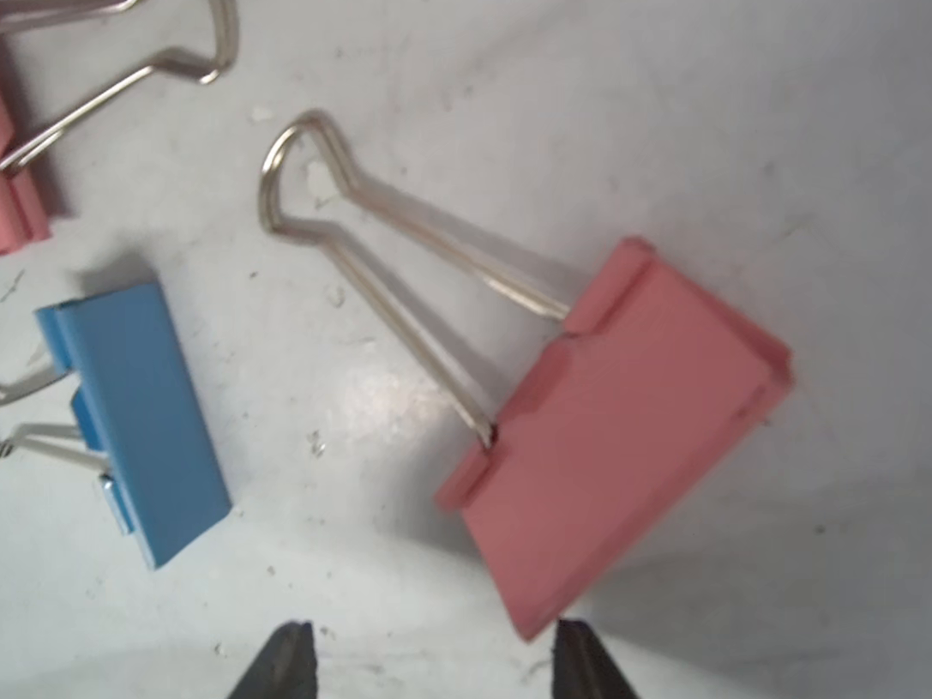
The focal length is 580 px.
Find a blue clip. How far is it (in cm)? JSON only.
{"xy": [109, 334], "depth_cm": 10.7}
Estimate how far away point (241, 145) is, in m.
0.097
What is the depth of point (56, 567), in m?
0.156
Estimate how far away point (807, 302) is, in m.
0.073
